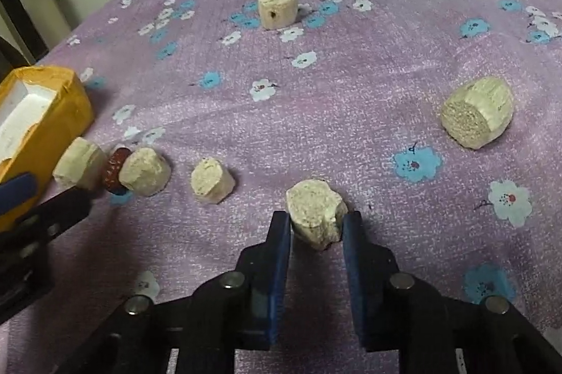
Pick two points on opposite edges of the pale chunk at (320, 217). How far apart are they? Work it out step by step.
Actual span ≈ 2.9 cm
Edge pixels: (301, 181), (335, 243)
Apparent span = √((335 - 301)² + (243 - 181)²) = 71 px
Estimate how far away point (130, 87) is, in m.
0.239
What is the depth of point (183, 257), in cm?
13.0
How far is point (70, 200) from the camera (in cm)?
13.0
